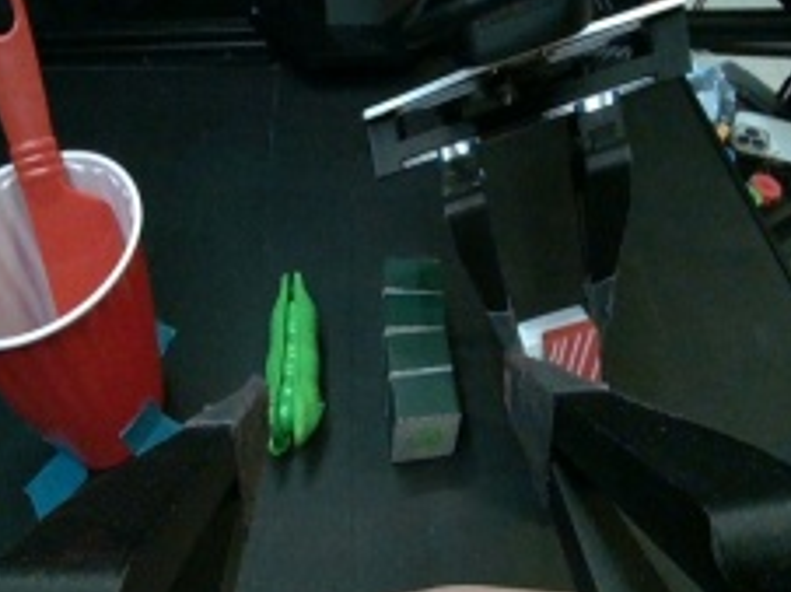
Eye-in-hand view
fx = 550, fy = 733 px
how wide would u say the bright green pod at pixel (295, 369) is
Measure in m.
0.033m
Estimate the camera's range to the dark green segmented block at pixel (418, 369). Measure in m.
0.312m
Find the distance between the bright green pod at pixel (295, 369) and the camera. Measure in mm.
321mm
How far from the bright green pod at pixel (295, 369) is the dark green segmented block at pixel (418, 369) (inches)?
2.8in
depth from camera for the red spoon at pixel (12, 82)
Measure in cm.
26.5cm
